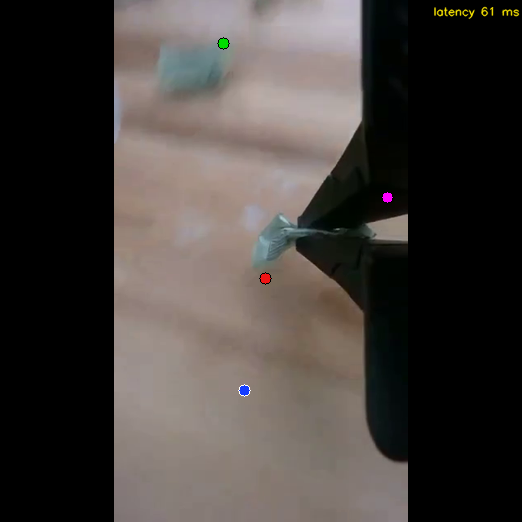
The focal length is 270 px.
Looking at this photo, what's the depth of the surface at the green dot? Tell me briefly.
Estimated at 17.8 cm.
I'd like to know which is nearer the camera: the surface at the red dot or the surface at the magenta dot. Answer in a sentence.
The nearer one is the surface at the magenta dot.
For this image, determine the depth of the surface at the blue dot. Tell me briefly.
Somewhere near 11.4 cm.
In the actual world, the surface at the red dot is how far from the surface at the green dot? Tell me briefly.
roughly 16.7 cm
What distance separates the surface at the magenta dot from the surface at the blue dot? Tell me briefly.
Somewhere around 9.5 cm.
